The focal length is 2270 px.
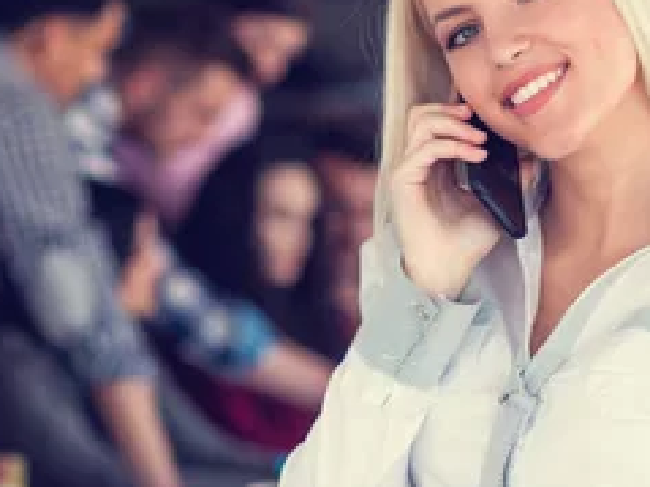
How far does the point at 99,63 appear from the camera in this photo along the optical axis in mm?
5423

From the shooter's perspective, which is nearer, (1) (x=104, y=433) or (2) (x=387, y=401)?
(2) (x=387, y=401)

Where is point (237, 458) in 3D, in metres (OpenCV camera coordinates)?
(-0.22, 0.53, 5.67)

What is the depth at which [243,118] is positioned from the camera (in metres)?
6.48

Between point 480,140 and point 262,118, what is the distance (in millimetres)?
4555

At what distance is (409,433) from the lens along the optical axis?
2294 mm

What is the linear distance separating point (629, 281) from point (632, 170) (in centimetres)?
12

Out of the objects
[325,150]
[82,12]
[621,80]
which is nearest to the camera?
[621,80]

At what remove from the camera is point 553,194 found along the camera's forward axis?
7.69ft

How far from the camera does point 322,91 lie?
7.52 metres

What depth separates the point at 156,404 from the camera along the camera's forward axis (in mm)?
5571

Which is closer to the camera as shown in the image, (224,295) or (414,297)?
(414,297)

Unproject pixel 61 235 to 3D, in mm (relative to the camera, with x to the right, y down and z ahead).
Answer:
(-592, -19, 5099)

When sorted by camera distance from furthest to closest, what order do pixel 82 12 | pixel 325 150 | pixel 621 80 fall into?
pixel 325 150 > pixel 82 12 > pixel 621 80

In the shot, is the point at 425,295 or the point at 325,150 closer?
the point at 425,295

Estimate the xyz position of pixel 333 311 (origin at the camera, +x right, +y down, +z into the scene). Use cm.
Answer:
(2, 18, 610)

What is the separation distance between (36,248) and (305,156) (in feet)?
4.24

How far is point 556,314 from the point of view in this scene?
7.54 feet

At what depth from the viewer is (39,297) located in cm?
513

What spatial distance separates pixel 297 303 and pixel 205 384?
41 centimetres

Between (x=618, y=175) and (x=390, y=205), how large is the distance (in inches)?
9.9

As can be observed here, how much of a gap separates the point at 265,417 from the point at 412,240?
357cm

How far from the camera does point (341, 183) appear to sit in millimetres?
6151
